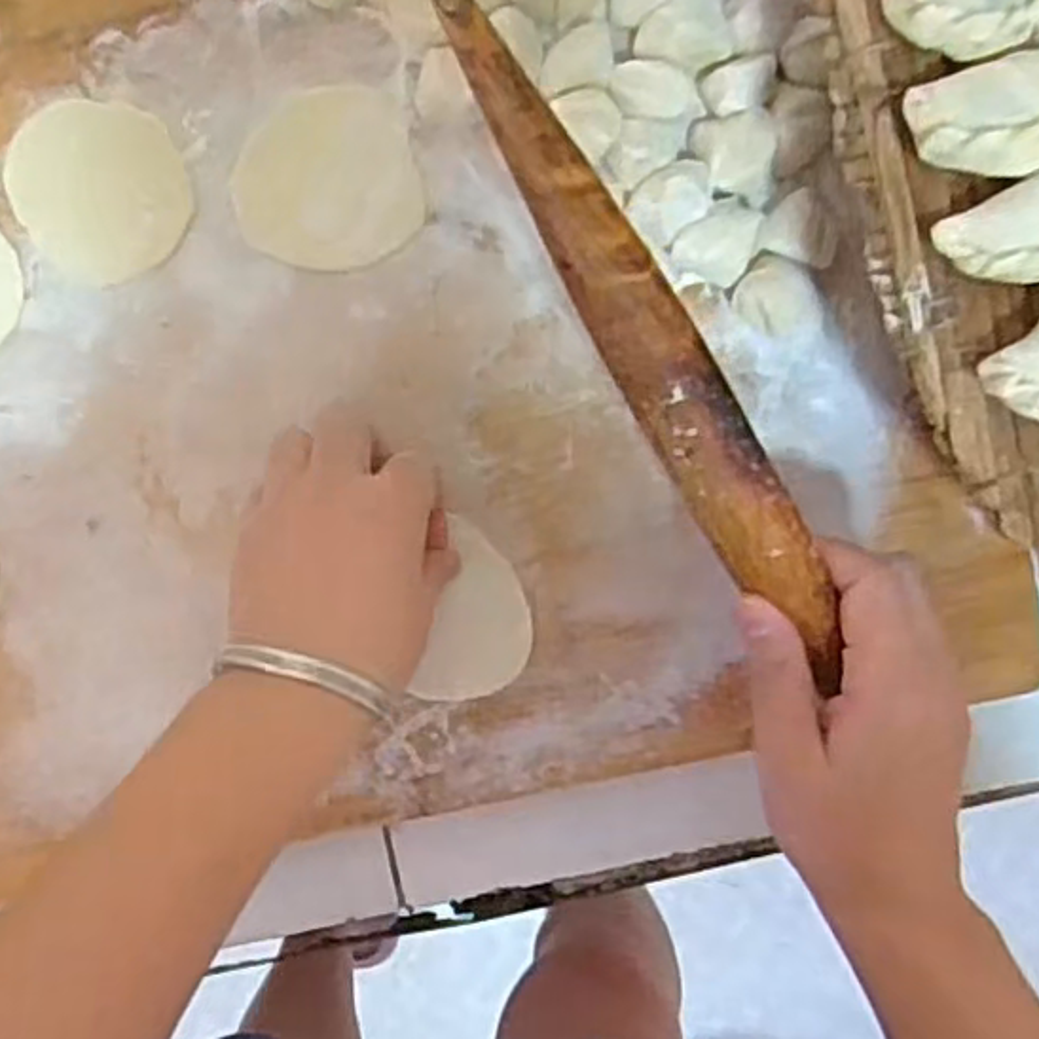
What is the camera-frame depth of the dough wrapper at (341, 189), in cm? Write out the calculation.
Edges: (231, 180), (423, 180)
Real size across the view ≈ 7.5 cm
Size in pixels = 423 - 231 = 192 px
Focal length ≈ 1070 px
Depth = focal length · real size / size in pixels = 1070 · 7.5 / 192 = 41.8 cm
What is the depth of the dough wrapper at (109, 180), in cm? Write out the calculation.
Edges: (5, 192), (193, 192)
Real size across the view ≈ 7.3 cm
Size in pixels = 193 - 5 = 188 px
Depth = focal length · real size / size in pixels = 1070 · 7.3 / 188 = 41.5 cm
